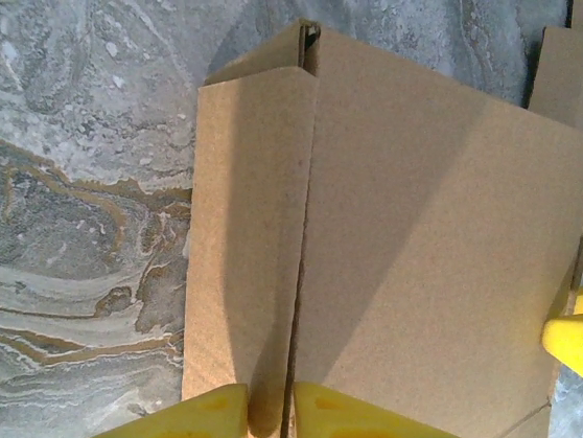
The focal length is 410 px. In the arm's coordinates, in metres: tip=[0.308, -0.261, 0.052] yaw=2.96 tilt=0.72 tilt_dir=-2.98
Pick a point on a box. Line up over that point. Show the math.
Box: at (388, 214)
Spot straight below the gripper: (267, 405)
Offset right in the image ≈ 0.036 m
Offset up in the image ≈ 0.040 m
Image right, in the arm's axes = (cos(yaw), sin(yaw)) = (cos(2.96), sin(2.96)) = (-0.984, 0.181)
Image up, in the arm's axes = (-sin(yaw), cos(yaw)) = (-0.181, -0.984)
Move = offset right × image right + offset up × image up = 0.036 × (-0.984, 0.181) + 0.040 × (-0.181, -0.984) = (-0.043, -0.033) m
Target = tip + move = (0.308, -0.261) + (-0.043, -0.033) = (0.265, -0.294) m
Distance to move = √((-0.043)² + (-0.033)²) = 0.054 m
Already lined up (within 0.02 m)? 0.054 ≥ 0.02, so no
